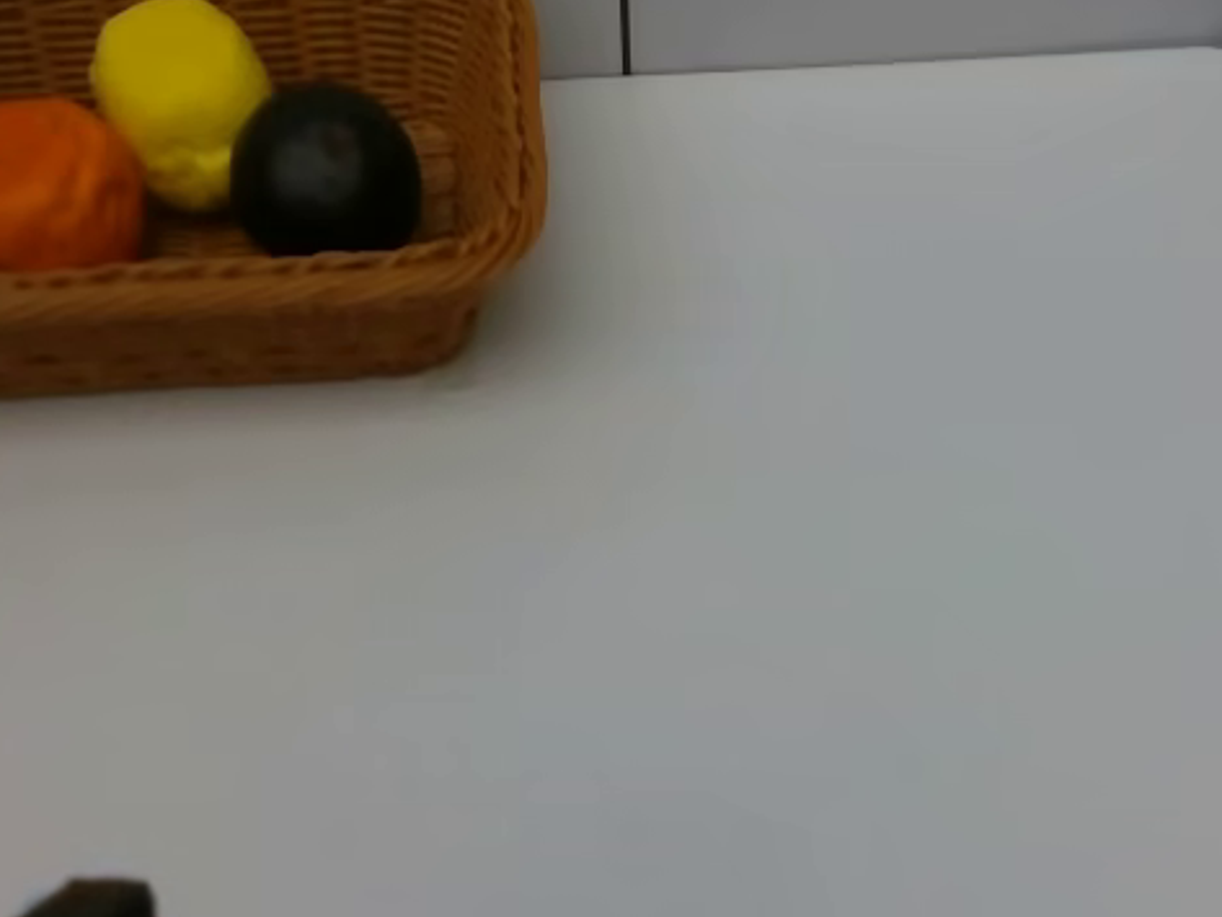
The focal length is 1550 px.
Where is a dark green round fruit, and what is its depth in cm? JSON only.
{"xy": [326, 166], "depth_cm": 51.1}
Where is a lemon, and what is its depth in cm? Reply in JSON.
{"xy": [182, 81], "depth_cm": 53.0}
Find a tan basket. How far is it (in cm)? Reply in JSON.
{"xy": [430, 29], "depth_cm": 60.1}
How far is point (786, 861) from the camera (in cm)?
40.6
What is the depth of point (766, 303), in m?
0.558
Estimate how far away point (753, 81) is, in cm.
65.2
